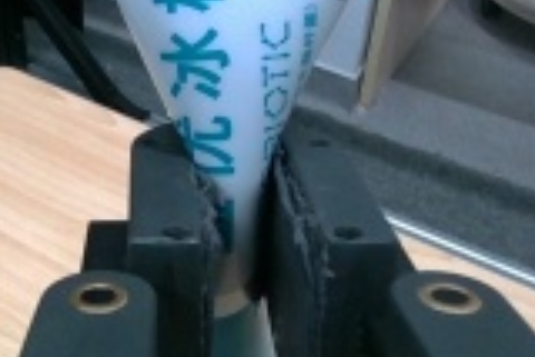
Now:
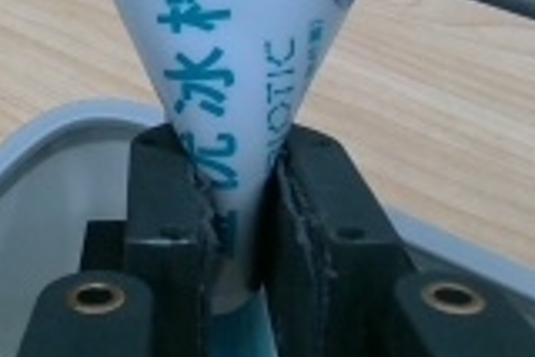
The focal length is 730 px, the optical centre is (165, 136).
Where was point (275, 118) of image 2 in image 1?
moved
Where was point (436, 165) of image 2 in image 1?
out of view
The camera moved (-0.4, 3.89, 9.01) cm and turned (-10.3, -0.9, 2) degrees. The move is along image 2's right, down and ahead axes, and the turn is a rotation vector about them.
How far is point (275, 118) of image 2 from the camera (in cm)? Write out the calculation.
Match in image 1: it moved, so can't triangulate
Estimated depth ~ 9.0 cm
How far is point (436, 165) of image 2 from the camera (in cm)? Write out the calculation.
Match in image 1: out of view, so can't triangulate
Estimated depth ~ 28.6 cm
